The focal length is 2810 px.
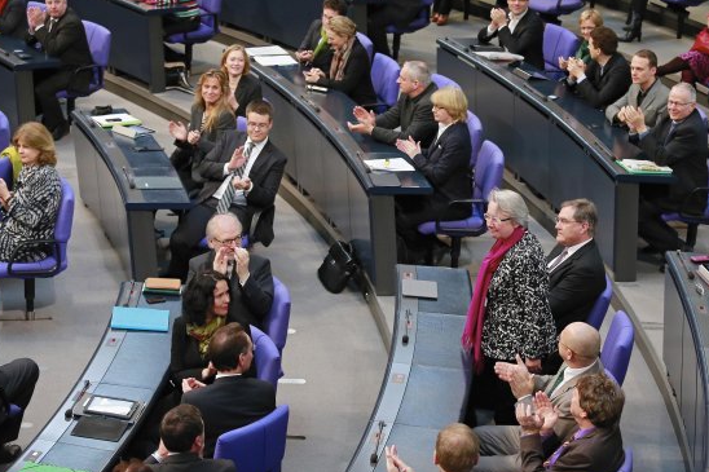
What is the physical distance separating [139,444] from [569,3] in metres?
14.1

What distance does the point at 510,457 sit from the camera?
12.4 meters

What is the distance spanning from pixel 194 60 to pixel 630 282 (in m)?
10.4

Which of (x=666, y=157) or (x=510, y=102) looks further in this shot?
(x=510, y=102)

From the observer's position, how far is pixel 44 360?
646 inches

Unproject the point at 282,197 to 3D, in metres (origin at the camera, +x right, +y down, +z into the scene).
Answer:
(-0.55, -0.30, 21.64)

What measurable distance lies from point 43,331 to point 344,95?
4.79 m

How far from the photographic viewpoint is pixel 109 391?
1311 cm

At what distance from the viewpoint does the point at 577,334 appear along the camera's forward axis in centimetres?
1236

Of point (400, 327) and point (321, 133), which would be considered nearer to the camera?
point (400, 327)

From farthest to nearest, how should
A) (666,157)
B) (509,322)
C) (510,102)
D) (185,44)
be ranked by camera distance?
(185,44) > (510,102) > (666,157) > (509,322)

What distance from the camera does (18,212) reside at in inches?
665

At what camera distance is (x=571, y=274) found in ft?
46.9

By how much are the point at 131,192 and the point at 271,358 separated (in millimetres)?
4467

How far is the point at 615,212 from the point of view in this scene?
17.4 metres

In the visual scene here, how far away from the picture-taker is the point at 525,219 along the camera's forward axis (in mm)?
13814

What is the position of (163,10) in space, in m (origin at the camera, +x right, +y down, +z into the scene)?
(-1.69, -1.99, 24.80)

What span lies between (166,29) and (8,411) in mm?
11861

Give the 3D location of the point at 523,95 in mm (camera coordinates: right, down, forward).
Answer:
(1235, -1031, 20535)

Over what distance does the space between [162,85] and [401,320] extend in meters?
11.2

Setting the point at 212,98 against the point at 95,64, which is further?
the point at 95,64

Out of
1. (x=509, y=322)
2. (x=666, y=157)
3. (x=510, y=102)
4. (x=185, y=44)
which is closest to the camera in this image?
(x=509, y=322)

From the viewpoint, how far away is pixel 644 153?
59.3ft
